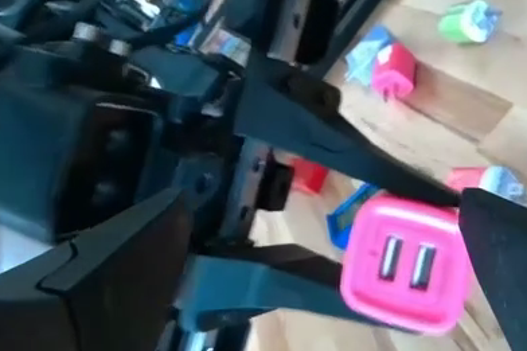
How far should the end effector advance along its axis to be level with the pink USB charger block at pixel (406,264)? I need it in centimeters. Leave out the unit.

0.6

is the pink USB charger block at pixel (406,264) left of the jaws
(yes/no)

no

